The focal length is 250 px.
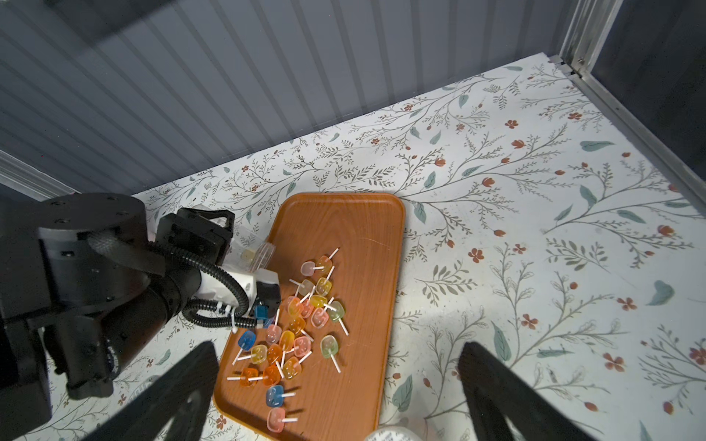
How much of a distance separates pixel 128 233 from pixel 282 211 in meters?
0.278

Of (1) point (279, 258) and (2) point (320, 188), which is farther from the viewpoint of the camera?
(2) point (320, 188)

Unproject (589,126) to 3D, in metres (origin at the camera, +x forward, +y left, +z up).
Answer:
(0.332, -0.334, 0.113)

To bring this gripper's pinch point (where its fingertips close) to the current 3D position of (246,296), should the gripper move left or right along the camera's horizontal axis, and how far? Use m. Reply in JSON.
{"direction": "left", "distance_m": 0.097}

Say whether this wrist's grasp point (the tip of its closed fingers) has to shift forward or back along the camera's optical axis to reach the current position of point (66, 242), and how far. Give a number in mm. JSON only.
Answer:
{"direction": "forward", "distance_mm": 51}

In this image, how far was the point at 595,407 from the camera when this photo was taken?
20.9 cm

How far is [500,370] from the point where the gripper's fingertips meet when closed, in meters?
0.052

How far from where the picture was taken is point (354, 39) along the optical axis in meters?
0.413

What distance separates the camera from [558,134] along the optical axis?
0.341 m

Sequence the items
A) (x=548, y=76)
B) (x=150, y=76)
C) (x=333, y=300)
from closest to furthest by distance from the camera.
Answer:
1. (x=333, y=300)
2. (x=548, y=76)
3. (x=150, y=76)

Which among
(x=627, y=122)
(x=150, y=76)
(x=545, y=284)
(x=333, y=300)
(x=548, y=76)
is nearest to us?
(x=545, y=284)

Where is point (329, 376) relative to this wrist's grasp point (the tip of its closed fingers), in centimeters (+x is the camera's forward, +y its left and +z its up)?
(19.5, 1.5, -12.4)

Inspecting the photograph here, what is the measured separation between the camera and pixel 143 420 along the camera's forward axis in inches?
2.41

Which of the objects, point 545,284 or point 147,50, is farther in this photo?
point 147,50

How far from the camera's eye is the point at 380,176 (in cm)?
41.6

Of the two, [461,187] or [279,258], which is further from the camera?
[279,258]

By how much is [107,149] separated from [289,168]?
0.451 metres

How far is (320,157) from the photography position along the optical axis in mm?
493

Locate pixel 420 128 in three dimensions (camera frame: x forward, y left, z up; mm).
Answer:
(439, -139, 147)

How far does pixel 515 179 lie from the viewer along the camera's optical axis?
0.332 metres

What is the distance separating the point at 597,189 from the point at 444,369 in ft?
0.876

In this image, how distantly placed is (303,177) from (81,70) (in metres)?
0.429

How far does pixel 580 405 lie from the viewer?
0.697 feet

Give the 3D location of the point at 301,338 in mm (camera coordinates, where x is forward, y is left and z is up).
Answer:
(319, 52, -147)

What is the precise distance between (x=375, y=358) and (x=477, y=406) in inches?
8.54

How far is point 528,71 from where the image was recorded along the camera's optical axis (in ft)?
1.364

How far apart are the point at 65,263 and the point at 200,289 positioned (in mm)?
115
